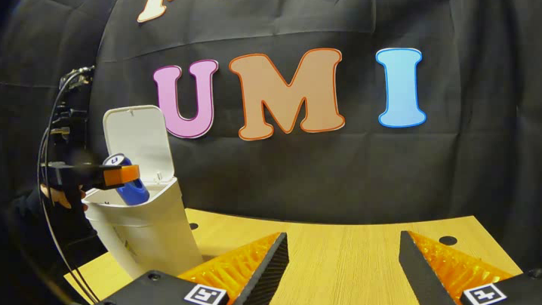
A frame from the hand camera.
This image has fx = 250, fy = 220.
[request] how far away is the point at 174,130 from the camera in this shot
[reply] 93.3 centimeters
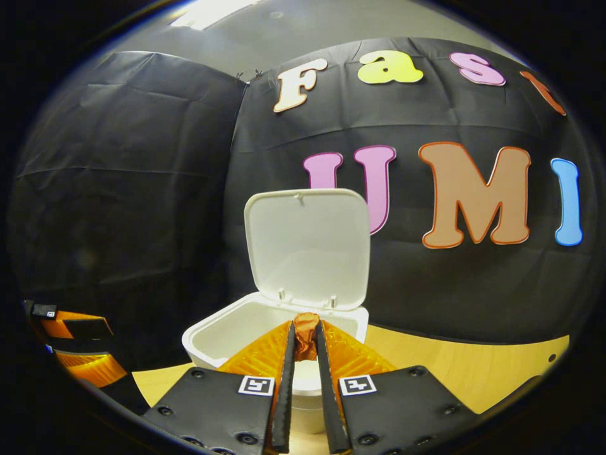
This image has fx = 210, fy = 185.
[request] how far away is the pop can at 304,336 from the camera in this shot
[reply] 11.9 centimeters
